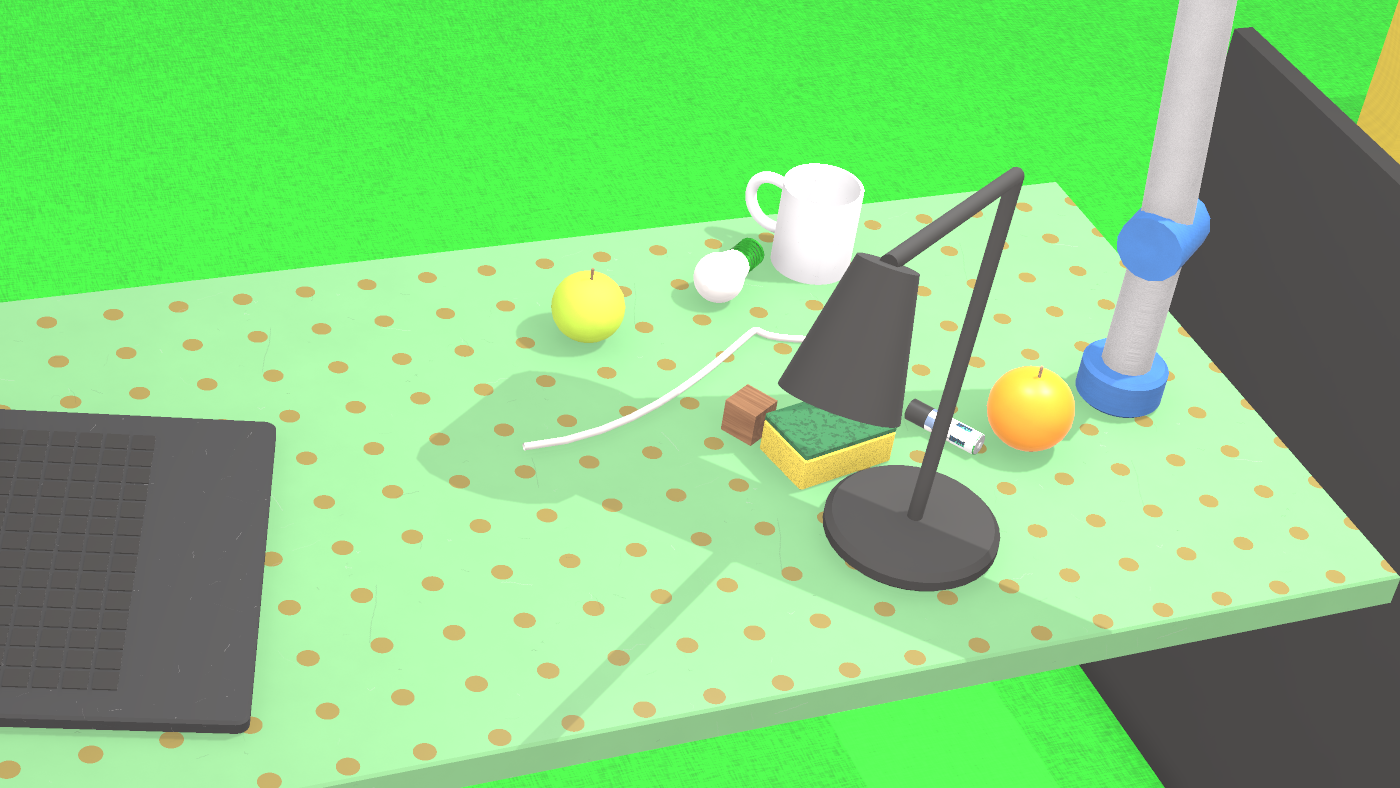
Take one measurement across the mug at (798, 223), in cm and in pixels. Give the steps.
Physical size ≈ 10.0 cm
Endpoints: (788, 276), (810, 164)
Size in pixels = √((810 - 788)² + (276 - 164)²) = 114 px
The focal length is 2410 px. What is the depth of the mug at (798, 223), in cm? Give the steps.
Distance = focal length × physical size / size in pixels = 2410 × 10.0 / 114 = 211.4 cm
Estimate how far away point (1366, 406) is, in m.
2.125
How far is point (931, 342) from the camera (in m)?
2.021
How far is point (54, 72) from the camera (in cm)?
335.6
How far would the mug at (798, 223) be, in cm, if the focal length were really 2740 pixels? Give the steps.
Distance = focal length × physical size / size in pixels = 2740 × 10.0 / 114 = 240.4 cm
